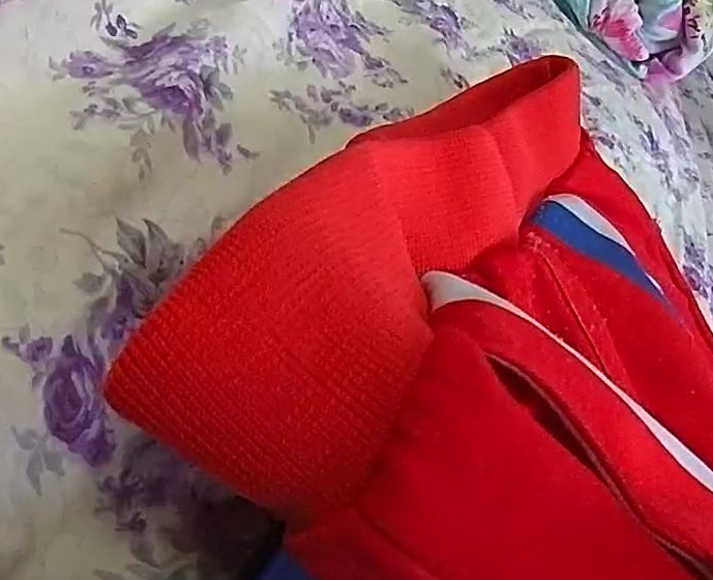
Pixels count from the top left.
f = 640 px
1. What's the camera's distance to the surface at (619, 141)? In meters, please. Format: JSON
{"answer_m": 0.316}
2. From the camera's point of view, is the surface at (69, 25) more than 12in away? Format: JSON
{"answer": false}
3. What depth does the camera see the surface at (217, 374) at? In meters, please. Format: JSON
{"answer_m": 0.090}
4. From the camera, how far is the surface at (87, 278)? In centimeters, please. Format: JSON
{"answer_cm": 11.6}
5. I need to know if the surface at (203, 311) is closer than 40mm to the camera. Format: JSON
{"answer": false}
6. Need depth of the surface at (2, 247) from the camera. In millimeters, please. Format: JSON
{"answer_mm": 107}
